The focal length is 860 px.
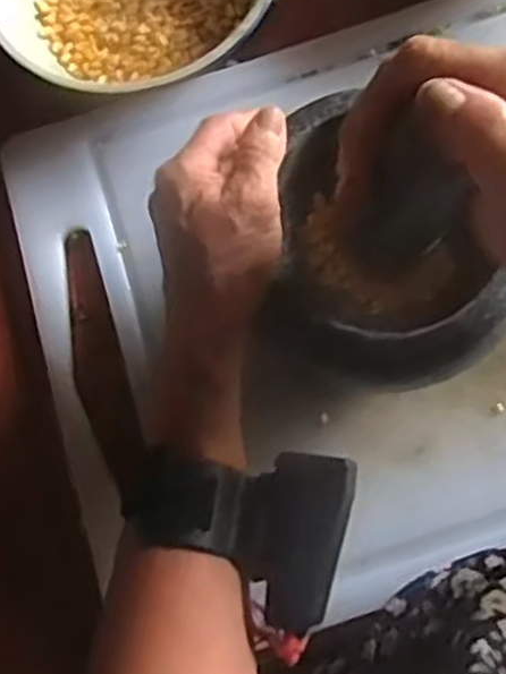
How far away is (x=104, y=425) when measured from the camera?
50.0 centimetres

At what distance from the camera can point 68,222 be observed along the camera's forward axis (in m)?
0.528

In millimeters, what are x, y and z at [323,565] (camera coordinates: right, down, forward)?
(29, 94, 376)

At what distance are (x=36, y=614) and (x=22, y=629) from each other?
0.034 ft

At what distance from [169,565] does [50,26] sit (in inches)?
14.96

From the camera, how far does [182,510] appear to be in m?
0.357

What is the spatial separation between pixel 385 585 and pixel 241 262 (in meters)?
0.191

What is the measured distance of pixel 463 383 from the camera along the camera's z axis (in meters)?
0.497

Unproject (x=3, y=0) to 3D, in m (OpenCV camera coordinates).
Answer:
(-0.162, -0.219, 0.534)

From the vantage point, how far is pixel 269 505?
1.231ft

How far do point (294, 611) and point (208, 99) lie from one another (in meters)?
0.327

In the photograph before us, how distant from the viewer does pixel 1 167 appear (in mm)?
539

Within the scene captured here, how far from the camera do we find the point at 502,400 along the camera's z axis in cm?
49.6

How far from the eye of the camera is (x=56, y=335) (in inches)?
20.11

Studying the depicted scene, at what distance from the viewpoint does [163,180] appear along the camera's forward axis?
1.318ft

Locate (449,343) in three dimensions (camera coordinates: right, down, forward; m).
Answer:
(0.089, 0.002, 0.398)
